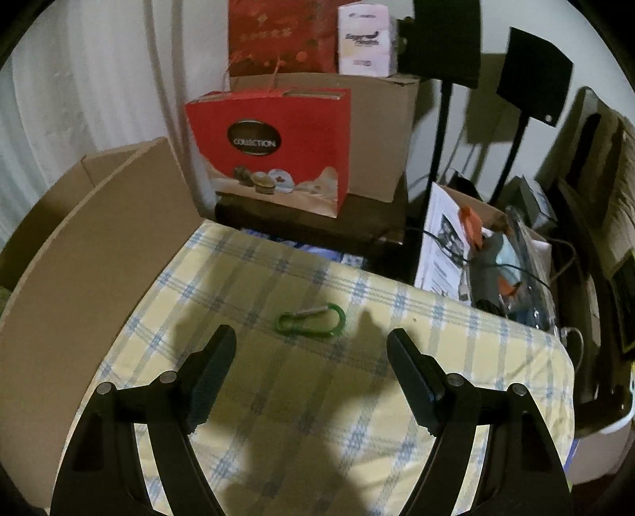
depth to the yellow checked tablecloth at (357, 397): 12.2 centimeters
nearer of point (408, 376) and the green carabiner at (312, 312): point (408, 376)
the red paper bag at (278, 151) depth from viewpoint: 40.2 centimeters
